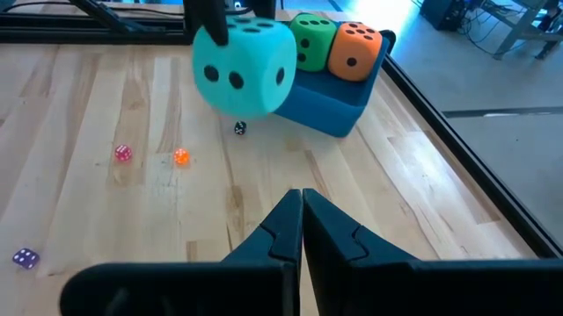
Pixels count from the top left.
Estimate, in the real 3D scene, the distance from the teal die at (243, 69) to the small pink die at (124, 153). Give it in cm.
approximately 20.3 cm

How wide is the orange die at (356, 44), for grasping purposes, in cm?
approximately 7.8 cm

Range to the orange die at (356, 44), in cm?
approximately 48.6 cm

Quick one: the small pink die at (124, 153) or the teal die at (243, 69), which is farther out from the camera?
the small pink die

